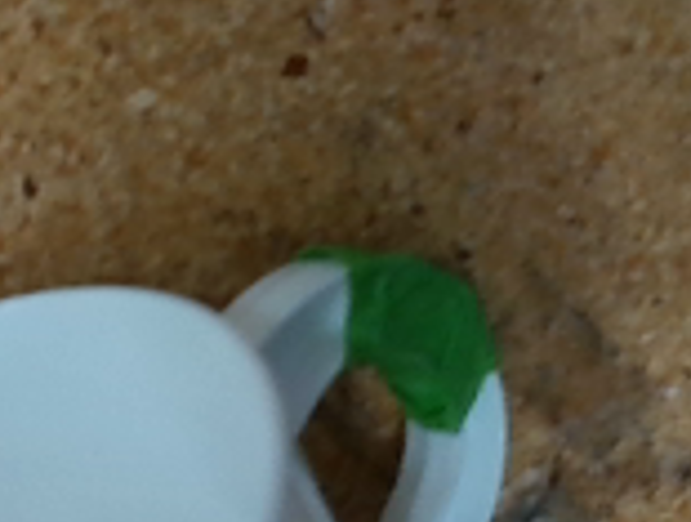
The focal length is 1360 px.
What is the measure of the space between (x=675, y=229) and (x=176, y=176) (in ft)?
0.178

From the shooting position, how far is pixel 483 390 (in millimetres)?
140

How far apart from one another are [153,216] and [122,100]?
0.012 metres

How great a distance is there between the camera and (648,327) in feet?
0.497

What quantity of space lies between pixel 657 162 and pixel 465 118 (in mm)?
22

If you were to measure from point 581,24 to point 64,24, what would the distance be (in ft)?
0.165

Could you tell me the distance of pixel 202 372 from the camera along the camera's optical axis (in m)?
0.106

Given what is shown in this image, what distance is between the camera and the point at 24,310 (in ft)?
0.401

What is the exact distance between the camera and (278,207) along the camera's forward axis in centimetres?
13.4

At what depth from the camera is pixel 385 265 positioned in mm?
127

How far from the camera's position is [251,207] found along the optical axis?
0.133 meters

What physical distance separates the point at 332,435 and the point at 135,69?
0.045 meters

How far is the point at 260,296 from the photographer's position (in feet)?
0.407

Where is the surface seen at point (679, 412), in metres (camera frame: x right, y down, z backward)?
(0.037, 0.017, -0.157)

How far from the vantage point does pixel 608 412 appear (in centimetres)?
15.4

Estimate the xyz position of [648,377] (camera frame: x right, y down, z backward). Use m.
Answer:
(0.033, 0.013, -0.154)

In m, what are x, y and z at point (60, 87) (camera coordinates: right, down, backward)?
(-0.026, -0.016, -0.123)
